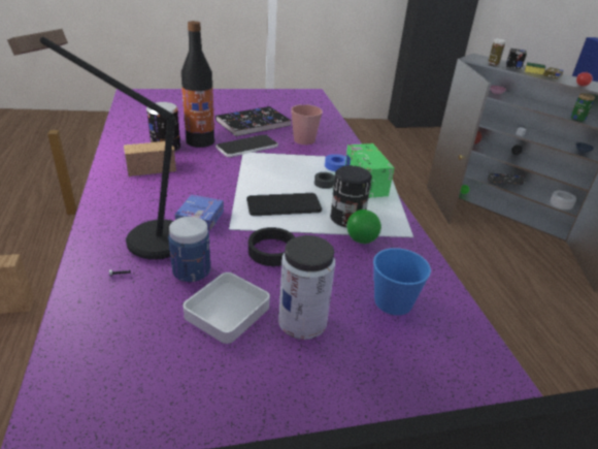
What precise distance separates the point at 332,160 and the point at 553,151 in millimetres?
1893

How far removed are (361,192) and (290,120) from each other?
54.8 centimetres

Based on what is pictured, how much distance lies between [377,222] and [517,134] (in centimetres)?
194.3

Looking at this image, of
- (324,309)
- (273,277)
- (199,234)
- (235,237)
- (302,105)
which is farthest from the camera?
(302,105)

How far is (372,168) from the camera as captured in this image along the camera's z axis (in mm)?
1048

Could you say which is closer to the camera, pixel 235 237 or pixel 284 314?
pixel 284 314

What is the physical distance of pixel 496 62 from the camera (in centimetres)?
244.2

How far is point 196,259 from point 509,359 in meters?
0.513

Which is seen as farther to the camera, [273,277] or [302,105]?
[302,105]

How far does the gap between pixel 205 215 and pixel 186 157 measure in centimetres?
31.5

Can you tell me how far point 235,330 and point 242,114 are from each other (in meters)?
0.860

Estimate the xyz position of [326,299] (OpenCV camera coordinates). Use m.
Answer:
(0.040, 0.109, 0.696)

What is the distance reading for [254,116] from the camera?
4.632ft

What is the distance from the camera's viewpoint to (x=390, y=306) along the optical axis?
77.3 cm

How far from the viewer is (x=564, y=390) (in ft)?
5.721

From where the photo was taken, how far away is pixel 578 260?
238.9cm

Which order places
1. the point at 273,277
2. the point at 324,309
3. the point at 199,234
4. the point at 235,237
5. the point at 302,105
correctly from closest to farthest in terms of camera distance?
the point at 324,309, the point at 199,234, the point at 273,277, the point at 235,237, the point at 302,105

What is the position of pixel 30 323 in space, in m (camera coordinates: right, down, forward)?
(-1.028, 0.379, 1.850)

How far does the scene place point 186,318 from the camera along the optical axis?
29.37 inches

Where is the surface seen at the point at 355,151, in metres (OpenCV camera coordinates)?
(0.131, -0.171, 1.117)

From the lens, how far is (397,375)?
0.686 m

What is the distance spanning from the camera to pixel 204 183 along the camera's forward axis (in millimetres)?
1101
